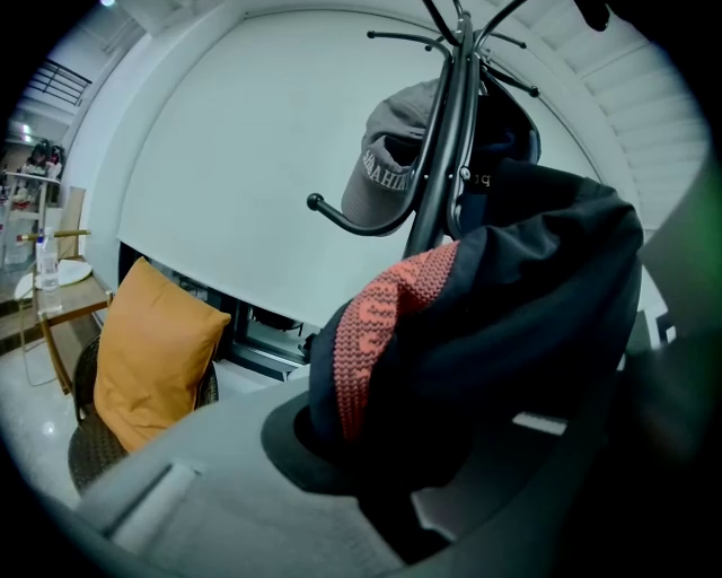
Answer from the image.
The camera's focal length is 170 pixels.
**Question:** whats closer to the camera the grey cap located at 389,171 or pixel 440,138
**Answer:** pixel 440,138

**Question:** Now find how far the grey cap located at 389,171 is from pixel 341,233.
**Answer:** 0.35 metres

**Question:** Who's closer to the camera, pixel 380,200 or pixel 384,228?
**Answer:** pixel 384,228

**Question:** distance from camera to pixel 341,233?
**Answer:** 0.51 metres

**Question:** Tell me the distance between the camera and pixel 296,163.
**Answer:** 0.46 metres

**Question:** What distance is pixel 244,383 from the camera at?
**Answer:** 0.57 metres

**Question:** Let me know the depth of pixel 269,334.
**Answer:** 0.92 metres

**Question:** How far does pixel 380,200 sit from pixel 440,138?
**Answer:** 0.11 metres

